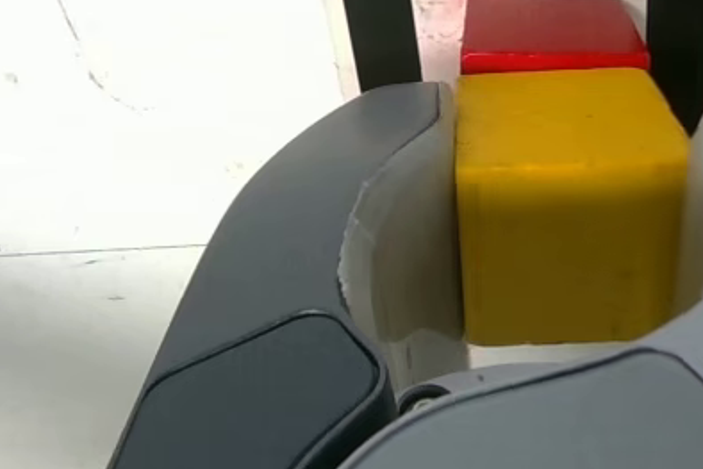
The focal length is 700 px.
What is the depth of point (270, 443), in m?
0.064
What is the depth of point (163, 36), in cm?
19.3
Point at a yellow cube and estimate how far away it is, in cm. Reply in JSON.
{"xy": [571, 159], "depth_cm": 11.4}
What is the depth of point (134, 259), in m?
0.234
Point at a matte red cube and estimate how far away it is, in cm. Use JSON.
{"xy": [512, 34], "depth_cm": 15.9}
